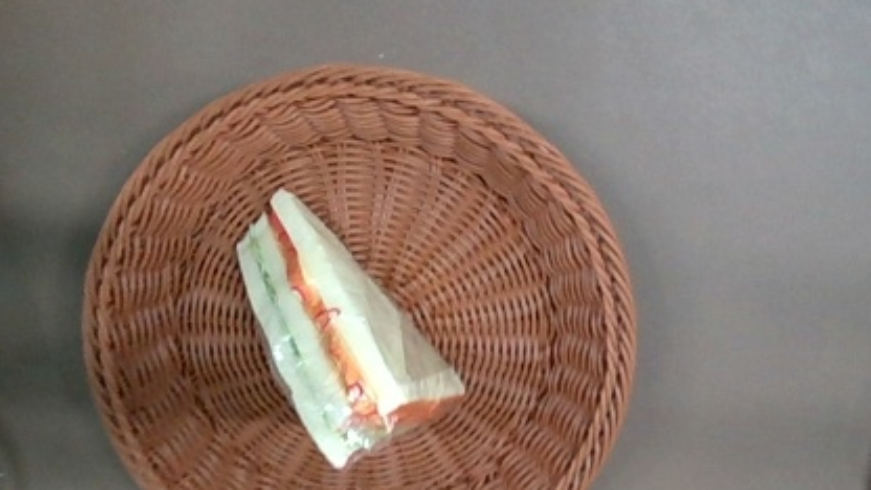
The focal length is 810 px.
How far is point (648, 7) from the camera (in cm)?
43.1
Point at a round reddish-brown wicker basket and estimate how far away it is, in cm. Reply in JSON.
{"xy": [455, 204], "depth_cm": 44.6}
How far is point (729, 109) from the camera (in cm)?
44.6
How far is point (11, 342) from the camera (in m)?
0.49
